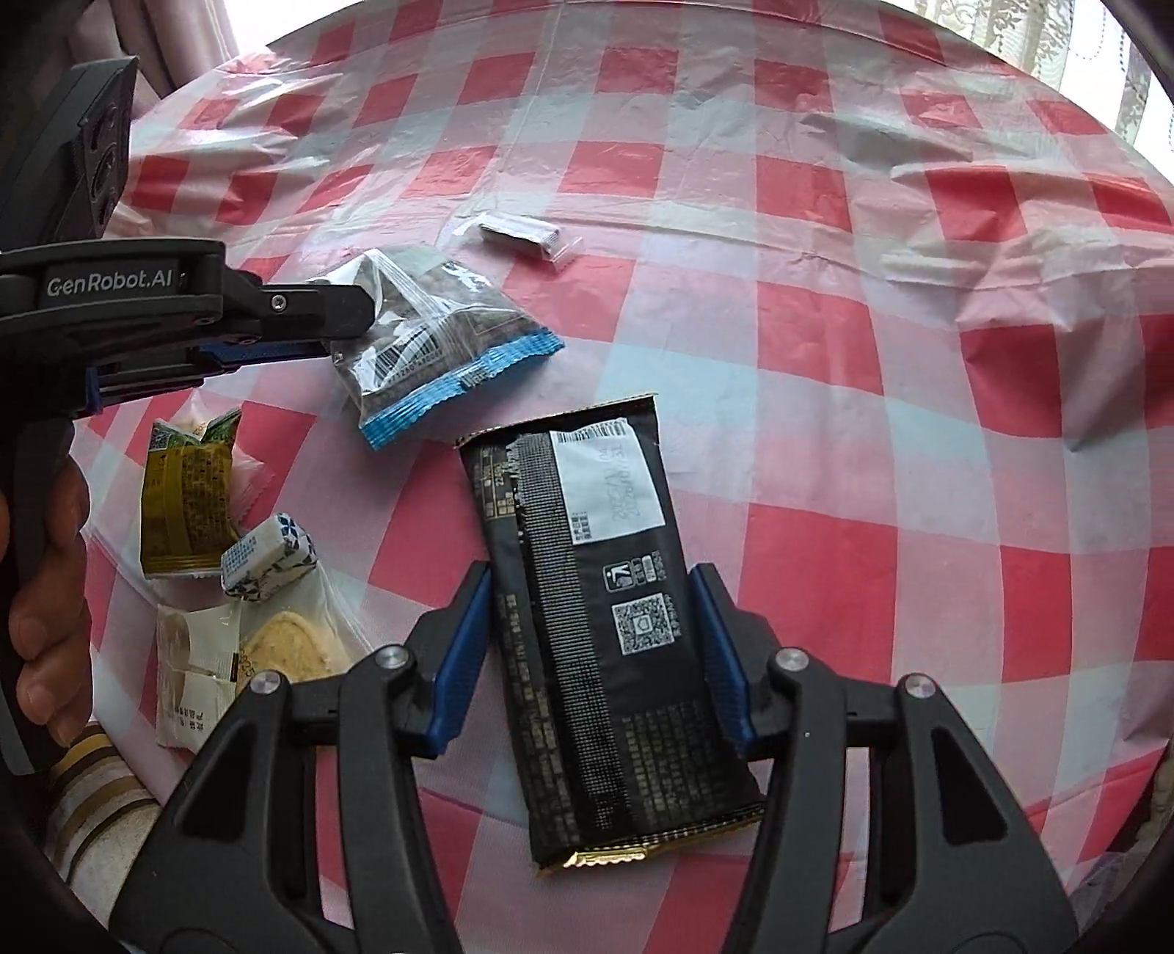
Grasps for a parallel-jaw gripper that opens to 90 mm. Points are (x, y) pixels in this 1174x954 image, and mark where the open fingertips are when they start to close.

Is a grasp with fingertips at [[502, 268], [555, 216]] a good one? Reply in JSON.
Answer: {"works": true}

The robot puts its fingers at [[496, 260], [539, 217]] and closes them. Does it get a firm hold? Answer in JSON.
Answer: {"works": true}

